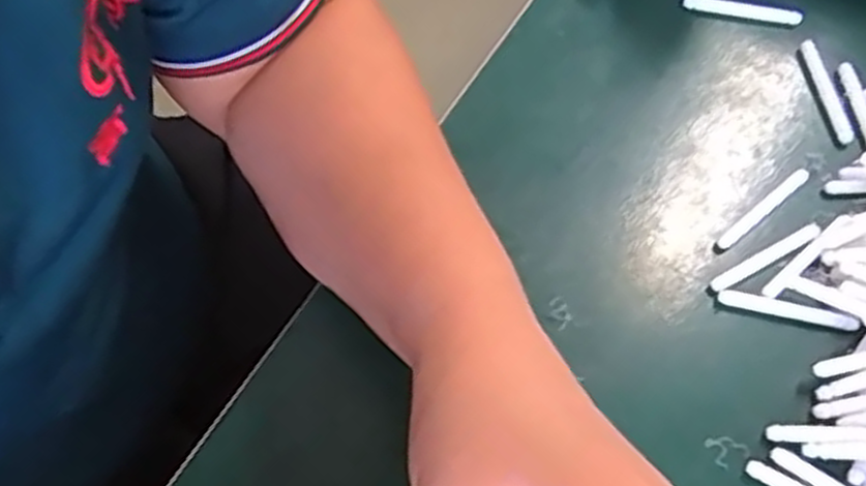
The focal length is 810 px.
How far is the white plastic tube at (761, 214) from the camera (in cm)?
37.7
